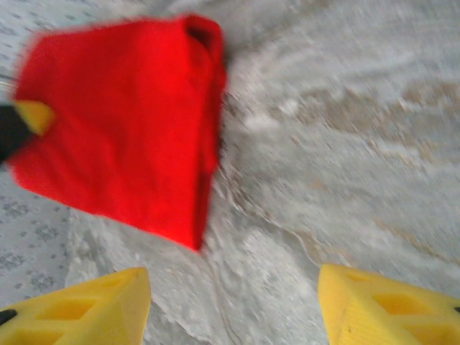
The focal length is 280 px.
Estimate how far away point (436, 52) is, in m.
0.151
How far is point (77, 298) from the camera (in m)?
0.071
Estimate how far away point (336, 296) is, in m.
0.079
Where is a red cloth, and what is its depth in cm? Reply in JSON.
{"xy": [126, 154], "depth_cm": 30.3}
